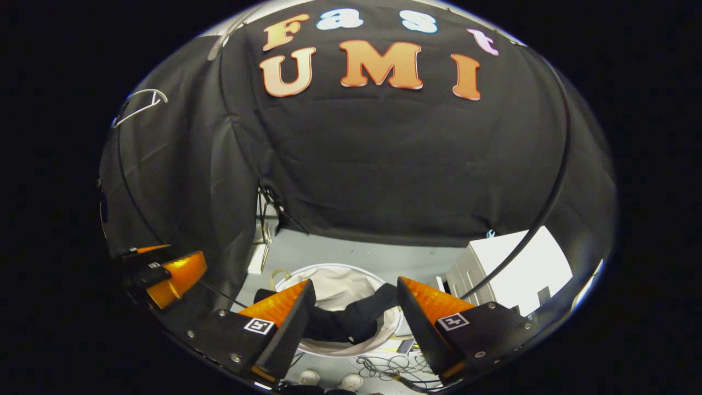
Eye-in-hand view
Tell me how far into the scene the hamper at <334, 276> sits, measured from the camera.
Somewhere near 22.3 inches.

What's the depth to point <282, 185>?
Approximately 41.3 inches.

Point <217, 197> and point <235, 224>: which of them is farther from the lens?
Point <235, 224> is further away.

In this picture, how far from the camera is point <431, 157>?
31.7 inches from the camera.

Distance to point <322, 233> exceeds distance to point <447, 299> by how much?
Roughly 49.0 inches.

